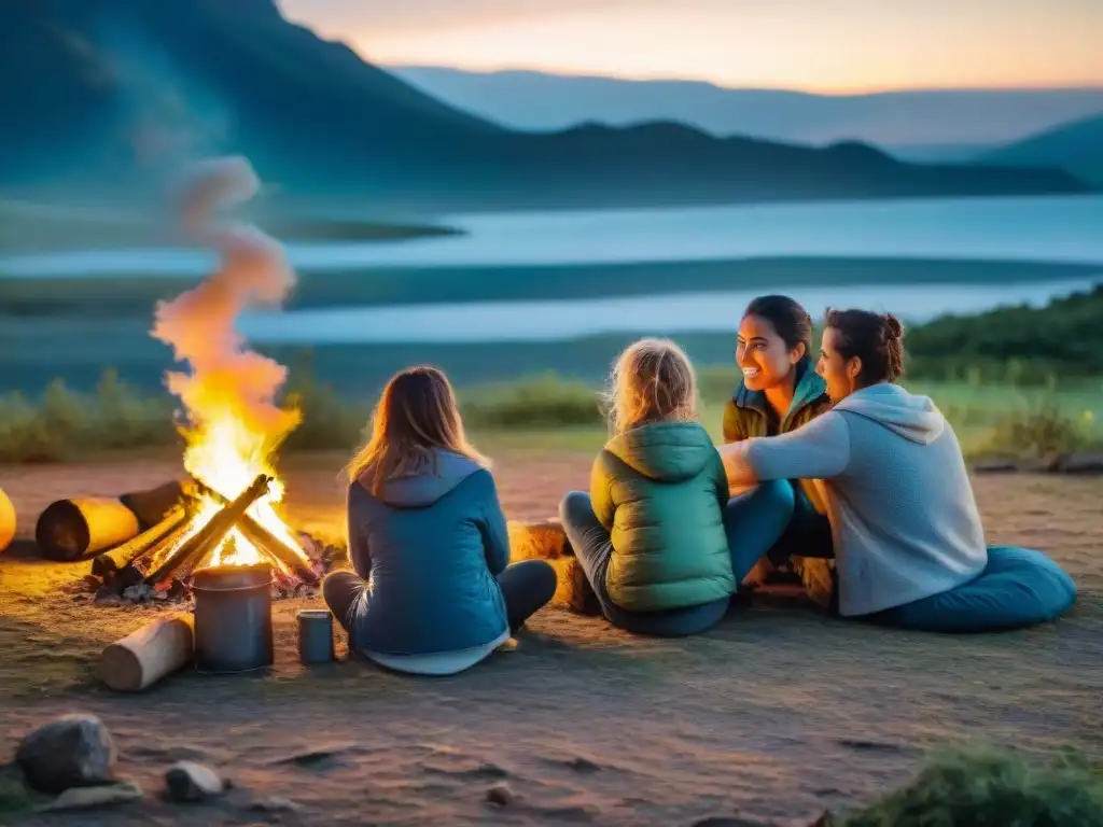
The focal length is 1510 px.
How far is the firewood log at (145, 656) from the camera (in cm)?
528.1
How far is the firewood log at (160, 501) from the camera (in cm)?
779.3
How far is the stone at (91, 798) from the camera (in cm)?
421.1
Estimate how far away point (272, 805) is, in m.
4.145
